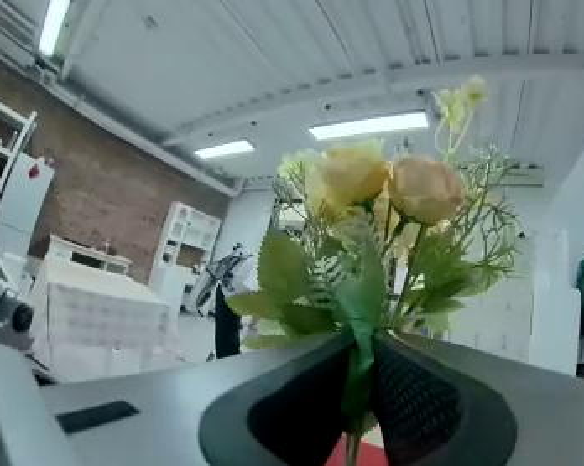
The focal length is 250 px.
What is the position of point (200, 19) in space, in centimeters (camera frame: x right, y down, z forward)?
(-92.0, -179.2, 181.9)

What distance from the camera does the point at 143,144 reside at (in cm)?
390.0

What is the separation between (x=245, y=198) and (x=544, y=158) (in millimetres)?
4889

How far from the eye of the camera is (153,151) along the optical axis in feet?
13.289

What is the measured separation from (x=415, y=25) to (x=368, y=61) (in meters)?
0.516

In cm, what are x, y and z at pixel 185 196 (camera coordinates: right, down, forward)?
(-199.1, -63.4, 476.1)

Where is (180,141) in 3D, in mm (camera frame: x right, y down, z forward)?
(-1784, -1363, 3852)

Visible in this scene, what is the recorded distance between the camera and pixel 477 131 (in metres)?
2.047

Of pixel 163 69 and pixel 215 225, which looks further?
pixel 215 225

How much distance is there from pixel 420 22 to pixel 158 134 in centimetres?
429.9

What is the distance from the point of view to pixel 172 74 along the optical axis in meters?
2.659

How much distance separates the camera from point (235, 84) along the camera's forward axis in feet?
8.426

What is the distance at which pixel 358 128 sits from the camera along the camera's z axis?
2.144m

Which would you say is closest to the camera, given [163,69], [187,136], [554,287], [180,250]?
[554,287]

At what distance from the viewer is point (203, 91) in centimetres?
281.8

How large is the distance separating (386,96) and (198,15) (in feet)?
6.120

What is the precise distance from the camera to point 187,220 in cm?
469.8

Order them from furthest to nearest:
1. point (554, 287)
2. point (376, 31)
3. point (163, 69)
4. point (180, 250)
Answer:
point (180, 250) > point (163, 69) > point (554, 287) > point (376, 31)

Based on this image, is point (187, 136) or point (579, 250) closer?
point (579, 250)

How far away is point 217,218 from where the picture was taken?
5188 millimetres

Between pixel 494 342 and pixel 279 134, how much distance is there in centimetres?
356.8

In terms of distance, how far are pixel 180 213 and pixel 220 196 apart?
0.930 m

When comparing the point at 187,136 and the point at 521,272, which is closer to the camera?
the point at 521,272
